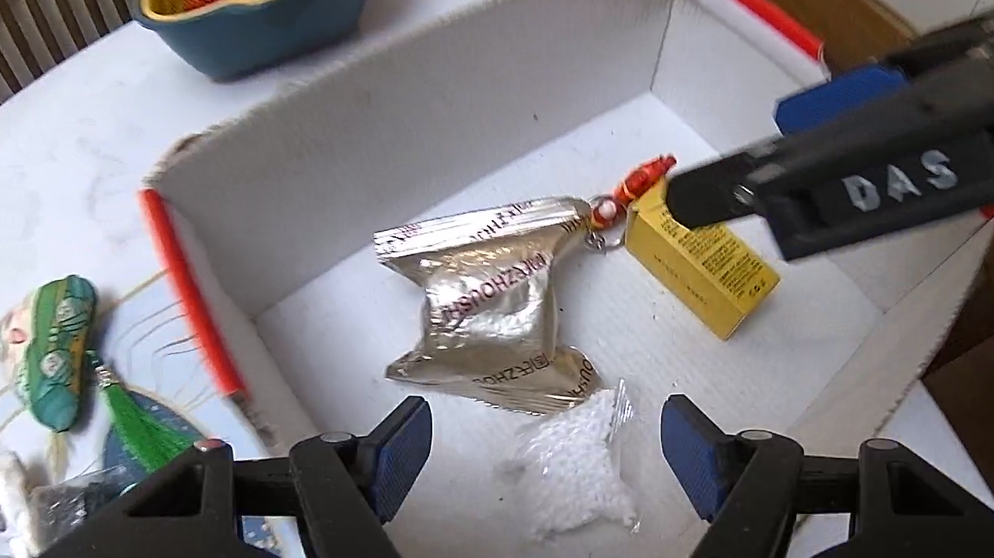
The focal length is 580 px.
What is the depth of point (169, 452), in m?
0.215
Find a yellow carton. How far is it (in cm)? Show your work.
Location: (709, 266)
Endpoints: (637, 200), (752, 309)
Span in pixels = √((752 − 637)² + (309 − 200)²) = 158 px
Real span ≈ 7.6 cm
Depth = focal length × real span ÷ span in pixels = 580 × 7.6 ÷ 158 = 27.9 cm
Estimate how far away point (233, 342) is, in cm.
16.6
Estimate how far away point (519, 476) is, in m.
0.232
